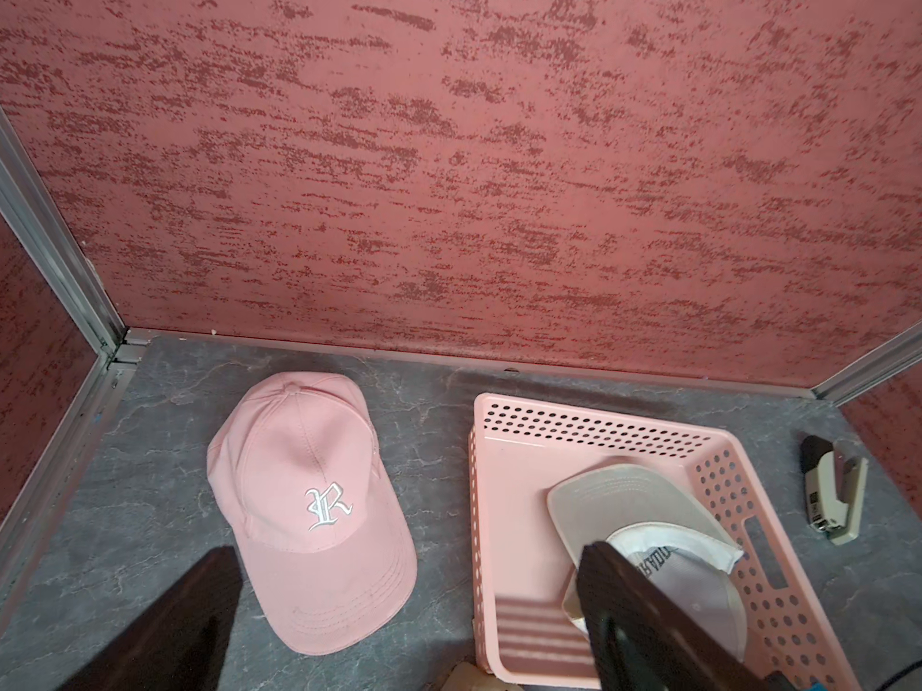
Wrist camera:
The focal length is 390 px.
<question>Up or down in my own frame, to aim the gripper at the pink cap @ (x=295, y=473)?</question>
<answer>down</answer>
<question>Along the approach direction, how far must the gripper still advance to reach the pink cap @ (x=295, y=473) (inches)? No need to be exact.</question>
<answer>8 inches</answer>
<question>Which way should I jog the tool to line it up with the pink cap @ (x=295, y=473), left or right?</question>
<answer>left</answer>
